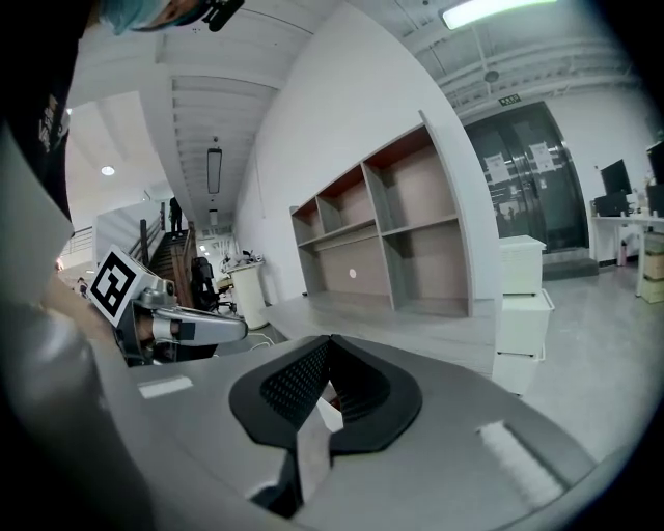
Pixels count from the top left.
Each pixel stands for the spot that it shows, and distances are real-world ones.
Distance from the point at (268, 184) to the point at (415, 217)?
Approximately 164.2 centimeters

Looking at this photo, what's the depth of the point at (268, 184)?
Approximately 158.8 centimeters

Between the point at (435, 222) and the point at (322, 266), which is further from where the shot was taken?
The point at (322, 266)

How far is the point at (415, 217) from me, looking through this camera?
Approximately 53.0 centimeters

